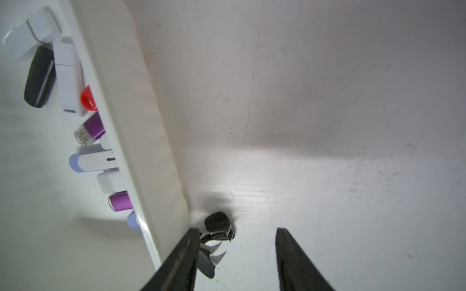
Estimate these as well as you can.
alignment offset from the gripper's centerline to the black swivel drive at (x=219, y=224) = left by 13 mm / down by 45 mm
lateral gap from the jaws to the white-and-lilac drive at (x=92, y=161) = left by 132 mm
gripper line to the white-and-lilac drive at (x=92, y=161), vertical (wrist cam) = up by 6 mm
